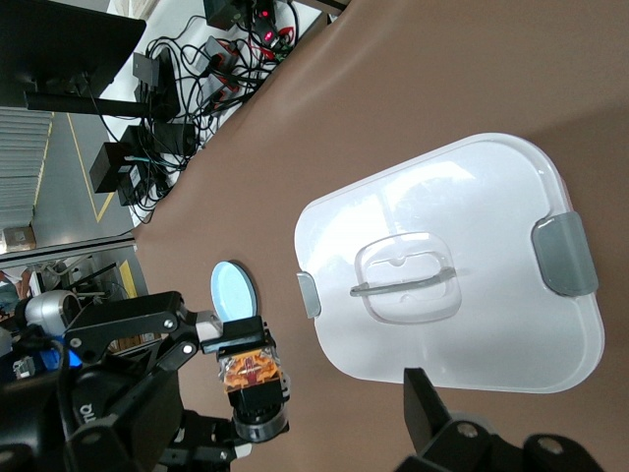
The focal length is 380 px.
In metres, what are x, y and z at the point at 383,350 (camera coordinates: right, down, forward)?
(0.080, 0.135, 0.453)

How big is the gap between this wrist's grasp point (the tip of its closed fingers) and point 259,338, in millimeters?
66

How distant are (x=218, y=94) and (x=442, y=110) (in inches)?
20.25

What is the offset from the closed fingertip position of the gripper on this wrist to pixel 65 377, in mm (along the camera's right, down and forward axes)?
(-136, 22, 56)

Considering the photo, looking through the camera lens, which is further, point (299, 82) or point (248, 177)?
point (248, 177)

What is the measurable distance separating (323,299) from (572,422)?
0.333m

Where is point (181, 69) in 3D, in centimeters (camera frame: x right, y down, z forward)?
(-35.0, -43.5, 97.6)

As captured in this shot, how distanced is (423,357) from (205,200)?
2.408ft

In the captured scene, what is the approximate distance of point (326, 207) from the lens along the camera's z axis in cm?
47.6

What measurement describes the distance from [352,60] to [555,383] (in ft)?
1.674

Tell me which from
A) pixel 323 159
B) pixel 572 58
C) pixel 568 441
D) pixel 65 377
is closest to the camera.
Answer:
pixel 568 441

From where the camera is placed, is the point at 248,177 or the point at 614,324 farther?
the point at 248,177

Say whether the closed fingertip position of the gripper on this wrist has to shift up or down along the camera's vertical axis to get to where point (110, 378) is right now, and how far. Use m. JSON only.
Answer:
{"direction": "down", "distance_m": 0.023}

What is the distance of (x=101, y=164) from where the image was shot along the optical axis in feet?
3.857

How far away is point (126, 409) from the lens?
0.390 ft

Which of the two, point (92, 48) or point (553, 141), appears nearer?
point (553, 141)

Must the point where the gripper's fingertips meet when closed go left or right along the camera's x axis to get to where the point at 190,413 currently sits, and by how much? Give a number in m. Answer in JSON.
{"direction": "left", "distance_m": 0.076}

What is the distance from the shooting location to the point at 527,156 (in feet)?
1.013

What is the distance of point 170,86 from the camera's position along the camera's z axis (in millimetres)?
1017

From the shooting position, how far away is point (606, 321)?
1.356 ft

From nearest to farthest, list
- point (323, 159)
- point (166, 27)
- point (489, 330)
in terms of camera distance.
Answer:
point (489, 330) < point (323, 159) < point (166, 27)

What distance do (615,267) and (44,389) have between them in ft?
1.682

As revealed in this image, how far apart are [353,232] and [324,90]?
309 millimetres

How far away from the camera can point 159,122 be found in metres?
1.065

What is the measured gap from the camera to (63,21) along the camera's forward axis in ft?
2.493

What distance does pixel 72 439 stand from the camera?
10.3 centimetres

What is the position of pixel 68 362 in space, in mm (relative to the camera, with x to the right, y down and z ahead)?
(-148, 74, 224)
